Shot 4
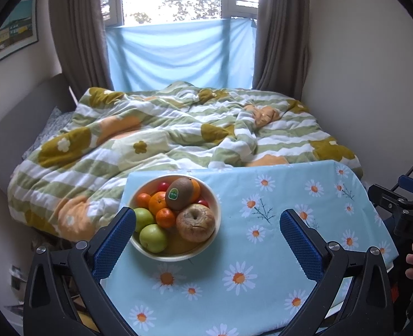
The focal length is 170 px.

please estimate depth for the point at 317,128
Estimated at 84.4 centimeters.
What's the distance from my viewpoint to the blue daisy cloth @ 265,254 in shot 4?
Roughly 29.7 centimeters from the viewpoint.
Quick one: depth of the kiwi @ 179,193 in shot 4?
The depth is 30.1 centimeters.
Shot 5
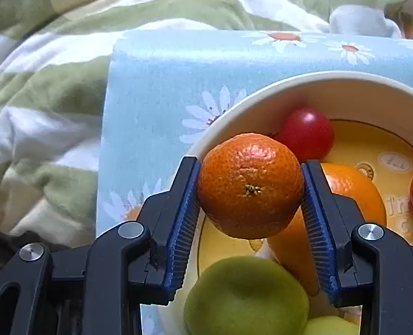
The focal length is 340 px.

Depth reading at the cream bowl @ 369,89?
The cream bowl @ 369,89 sits about 17.3 centimeters away.
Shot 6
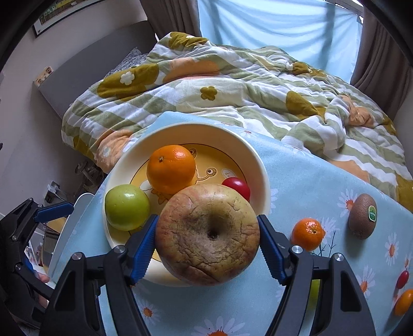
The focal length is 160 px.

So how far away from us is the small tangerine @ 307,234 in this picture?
The camera is 12.8 centimeters from the small tangerine @ 307,234.
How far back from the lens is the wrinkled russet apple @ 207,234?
8.8 centimeters or so.
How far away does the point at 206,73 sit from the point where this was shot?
About 63.5 centimeters.
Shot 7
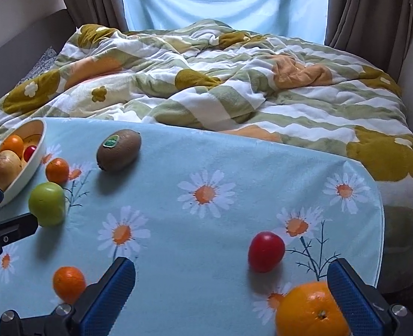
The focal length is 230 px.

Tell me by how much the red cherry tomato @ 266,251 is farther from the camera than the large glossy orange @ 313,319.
My estimate is 6.1 centimeters.
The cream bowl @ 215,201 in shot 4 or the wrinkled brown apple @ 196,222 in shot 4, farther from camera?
That's the cream bowl.
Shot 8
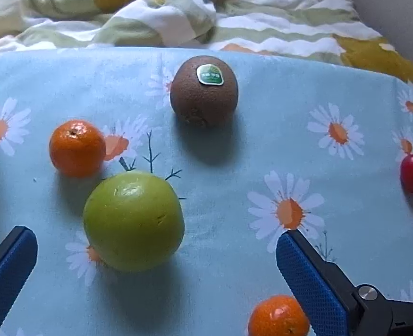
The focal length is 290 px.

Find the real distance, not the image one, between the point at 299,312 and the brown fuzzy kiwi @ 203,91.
Approximately 15.0 centimeters.
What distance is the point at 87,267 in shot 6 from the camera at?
5.7 centimeters.
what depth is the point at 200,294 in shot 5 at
The camera is 13.3 centimeters from the point at 200,294 in shot 5.
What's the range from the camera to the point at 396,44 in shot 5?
23.0 centimeters, roughly.
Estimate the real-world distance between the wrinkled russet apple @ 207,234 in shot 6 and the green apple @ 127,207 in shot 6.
Best guess: 10.3 centimeters.
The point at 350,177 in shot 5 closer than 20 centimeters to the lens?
yes
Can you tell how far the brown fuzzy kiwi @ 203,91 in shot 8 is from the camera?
Roughly 19.1 centimeters from the viewpoint.
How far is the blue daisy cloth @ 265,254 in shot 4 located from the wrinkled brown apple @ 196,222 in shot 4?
I'd say 15.9 centimeters.
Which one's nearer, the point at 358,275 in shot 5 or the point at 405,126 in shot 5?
Going with the point at 358,275 in shot 5.
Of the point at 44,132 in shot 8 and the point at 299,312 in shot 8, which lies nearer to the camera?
It looks like the point at 299,312 in shot 8 is nearer.
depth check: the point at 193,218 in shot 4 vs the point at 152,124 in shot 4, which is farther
The point at 152,124 in shot 4, it's more distant.
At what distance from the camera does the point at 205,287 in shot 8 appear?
Its depth is about 16.6 centimeters.
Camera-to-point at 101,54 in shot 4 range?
The point at 101,54 in shot 4 sits about 94.2 centimeters away.
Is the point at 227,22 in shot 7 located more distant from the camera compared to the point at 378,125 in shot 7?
yes
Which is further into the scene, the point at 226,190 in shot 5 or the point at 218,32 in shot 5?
My answer is the point at 218,32 in shot 5.
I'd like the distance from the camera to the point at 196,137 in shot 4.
Around 80.4 centimeters.
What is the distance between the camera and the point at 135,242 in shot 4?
Estimated at 28.2 centimeters.
